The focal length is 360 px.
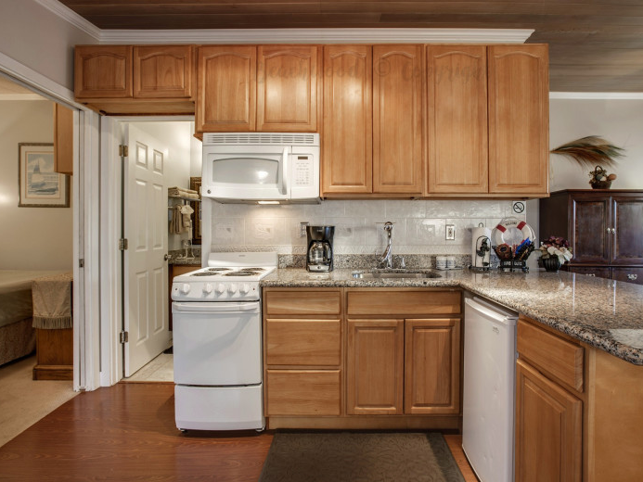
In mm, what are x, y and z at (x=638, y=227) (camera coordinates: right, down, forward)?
(3040, -128, 3395)

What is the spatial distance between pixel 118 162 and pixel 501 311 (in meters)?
2.84

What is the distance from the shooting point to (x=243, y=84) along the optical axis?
97.2 inches

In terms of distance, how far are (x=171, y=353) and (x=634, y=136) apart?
18.0 ft

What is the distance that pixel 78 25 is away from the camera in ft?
8.39

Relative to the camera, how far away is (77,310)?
269 cm

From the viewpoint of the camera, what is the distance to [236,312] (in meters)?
2.10

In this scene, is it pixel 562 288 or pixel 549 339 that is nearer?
pixel 549 339

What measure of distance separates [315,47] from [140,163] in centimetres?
175

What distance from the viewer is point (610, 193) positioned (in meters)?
3.38

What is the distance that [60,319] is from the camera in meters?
2.89

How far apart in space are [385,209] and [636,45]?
251 centimetres

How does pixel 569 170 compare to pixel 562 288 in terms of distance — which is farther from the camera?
pixel 569 170

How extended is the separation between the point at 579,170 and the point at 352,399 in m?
3.68

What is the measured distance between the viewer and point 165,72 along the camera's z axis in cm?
248

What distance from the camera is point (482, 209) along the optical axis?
9.19 feet

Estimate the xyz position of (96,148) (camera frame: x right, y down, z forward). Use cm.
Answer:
(-167, -69, 272)

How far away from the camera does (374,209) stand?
2800mm

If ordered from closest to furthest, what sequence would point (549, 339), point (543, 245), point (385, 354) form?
point (549, 339)
point (385, 354)
point (543, 245)

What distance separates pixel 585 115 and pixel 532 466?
4129 millimetres

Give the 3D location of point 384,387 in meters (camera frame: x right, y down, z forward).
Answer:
(0.38, 0.88, 2.15)

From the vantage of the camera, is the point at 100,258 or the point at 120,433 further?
the point at 100,258

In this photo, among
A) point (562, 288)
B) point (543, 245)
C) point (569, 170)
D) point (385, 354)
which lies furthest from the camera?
point (569, 170)
